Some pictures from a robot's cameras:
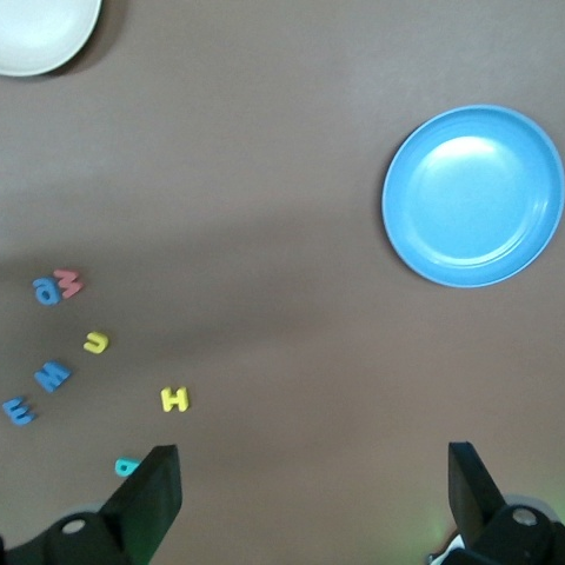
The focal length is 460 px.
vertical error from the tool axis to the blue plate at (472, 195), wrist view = up 119 millimeters
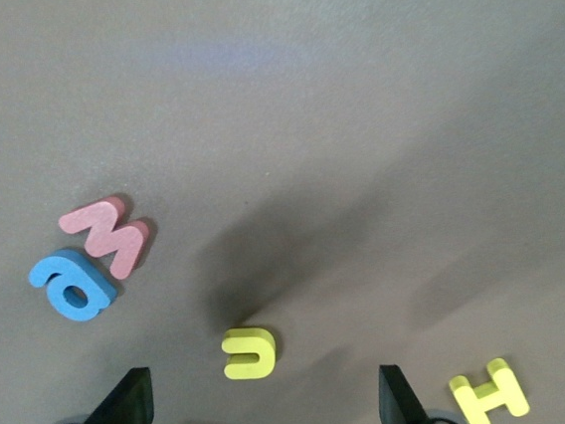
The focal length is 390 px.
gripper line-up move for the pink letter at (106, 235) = left 67 millimeters; up 58 millimeters
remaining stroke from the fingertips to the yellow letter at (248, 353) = 22 millimeters
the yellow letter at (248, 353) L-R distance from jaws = left 10 millimeters
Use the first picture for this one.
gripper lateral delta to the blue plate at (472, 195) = right 158 millimeters
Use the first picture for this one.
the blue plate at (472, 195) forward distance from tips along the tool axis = 364 millimeters
